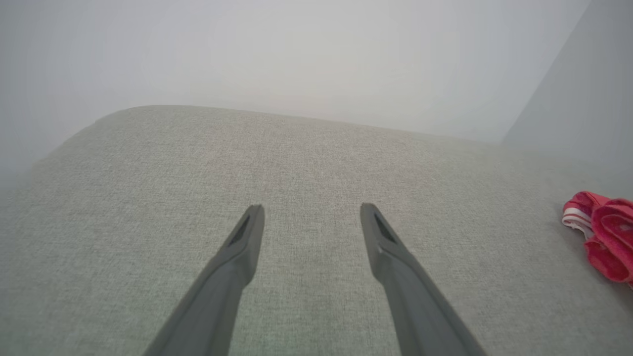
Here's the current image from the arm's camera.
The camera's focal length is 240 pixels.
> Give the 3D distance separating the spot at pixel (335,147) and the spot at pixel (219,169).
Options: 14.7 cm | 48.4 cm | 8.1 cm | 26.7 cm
14.7 cm
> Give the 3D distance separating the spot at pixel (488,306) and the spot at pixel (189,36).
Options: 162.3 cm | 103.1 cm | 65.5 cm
65.5 cm
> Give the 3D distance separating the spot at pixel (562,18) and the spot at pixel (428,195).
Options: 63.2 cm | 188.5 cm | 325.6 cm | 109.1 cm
63.2 cm
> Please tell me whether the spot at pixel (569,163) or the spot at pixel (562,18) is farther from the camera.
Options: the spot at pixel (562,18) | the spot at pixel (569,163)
the spot at pixel (562,18)
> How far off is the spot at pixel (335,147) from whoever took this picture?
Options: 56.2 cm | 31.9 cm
31.9 cm
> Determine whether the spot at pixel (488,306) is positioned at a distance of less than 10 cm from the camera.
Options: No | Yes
No
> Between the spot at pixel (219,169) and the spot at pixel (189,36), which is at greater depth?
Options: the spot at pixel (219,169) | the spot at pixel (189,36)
the spot at pixel (189,36)
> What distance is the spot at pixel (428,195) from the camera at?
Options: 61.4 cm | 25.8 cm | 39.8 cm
25.8 cm
